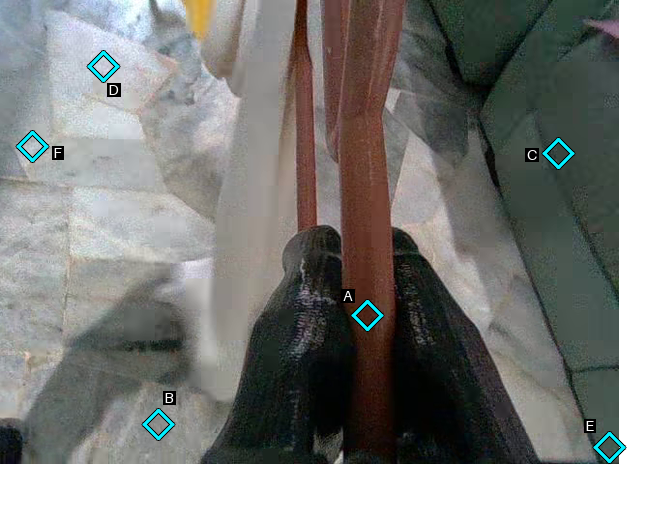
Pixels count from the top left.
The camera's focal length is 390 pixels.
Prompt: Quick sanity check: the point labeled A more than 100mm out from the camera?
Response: no

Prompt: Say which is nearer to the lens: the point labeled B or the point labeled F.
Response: the point labeled B

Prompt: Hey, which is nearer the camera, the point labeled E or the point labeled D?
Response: the point labeled E

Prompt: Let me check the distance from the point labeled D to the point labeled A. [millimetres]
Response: 1043mm

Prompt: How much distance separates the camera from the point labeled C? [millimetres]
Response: 810mm

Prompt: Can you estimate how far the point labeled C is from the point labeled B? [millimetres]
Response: 916mm

